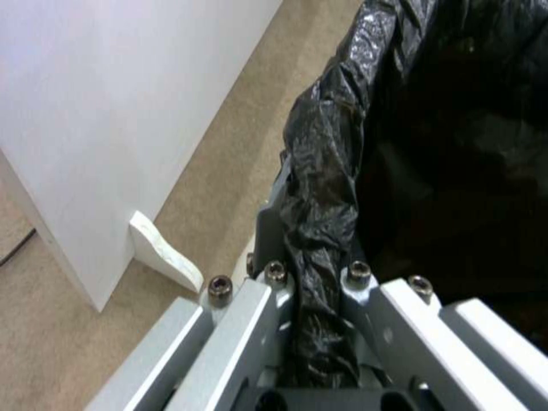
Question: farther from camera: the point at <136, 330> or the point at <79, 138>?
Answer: the point at <136, 330>

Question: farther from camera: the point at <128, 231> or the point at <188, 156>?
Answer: the point at <188, 156>

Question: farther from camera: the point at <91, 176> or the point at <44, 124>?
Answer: the point at <91, 176>

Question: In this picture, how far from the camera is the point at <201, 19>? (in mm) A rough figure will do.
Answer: 500mm

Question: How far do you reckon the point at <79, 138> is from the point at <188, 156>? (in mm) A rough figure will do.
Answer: 361mm

